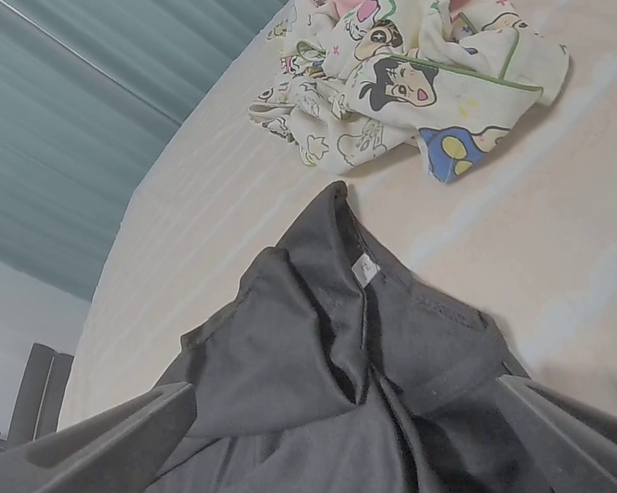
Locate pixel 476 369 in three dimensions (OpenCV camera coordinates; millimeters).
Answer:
(63, 47, 113)

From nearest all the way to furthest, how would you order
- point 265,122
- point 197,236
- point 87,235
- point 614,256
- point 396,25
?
point 614,256 < point 396,25 < point 265,122 < point 197,236 < point 87,235

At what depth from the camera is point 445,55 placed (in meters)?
0.147

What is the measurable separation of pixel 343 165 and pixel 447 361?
14.9 cm

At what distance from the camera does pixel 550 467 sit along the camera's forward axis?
6.0cm

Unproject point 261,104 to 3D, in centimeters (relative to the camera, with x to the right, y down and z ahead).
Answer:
(-4.8, -14.1, 31.2)

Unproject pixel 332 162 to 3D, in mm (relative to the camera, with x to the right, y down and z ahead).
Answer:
(17, -61, 236)

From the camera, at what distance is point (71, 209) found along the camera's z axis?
1.805 metres

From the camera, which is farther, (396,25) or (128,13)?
(128,13)

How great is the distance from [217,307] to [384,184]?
201 millimetres

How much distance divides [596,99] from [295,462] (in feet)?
0.798

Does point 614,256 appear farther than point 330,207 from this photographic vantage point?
No

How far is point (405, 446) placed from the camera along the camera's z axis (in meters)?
0.119

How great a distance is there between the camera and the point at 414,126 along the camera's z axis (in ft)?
0.540

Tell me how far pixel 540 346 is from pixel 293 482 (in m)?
0.130

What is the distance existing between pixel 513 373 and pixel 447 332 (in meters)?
0.034

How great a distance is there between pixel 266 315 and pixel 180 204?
1.539ft

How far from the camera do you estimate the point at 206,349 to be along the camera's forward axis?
0.858ft

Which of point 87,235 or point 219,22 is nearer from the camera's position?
point 219,22

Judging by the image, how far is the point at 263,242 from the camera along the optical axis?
0.310 m

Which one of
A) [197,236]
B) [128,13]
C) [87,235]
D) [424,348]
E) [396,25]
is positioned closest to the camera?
[424,348]

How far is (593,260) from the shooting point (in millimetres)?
105

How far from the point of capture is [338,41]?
0.228m
